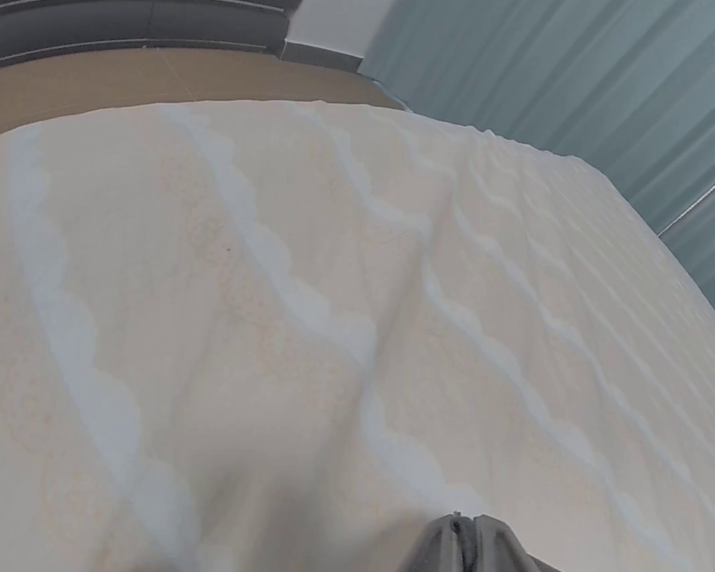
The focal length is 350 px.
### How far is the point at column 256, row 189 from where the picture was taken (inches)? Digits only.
6.5

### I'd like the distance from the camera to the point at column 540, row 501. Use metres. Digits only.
0.113

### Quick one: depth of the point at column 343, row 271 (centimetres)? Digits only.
15.7

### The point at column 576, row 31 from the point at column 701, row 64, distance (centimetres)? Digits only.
51.2

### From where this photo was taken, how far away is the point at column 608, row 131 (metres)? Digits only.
1.093

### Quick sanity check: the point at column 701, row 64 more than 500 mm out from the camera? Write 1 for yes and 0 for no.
1

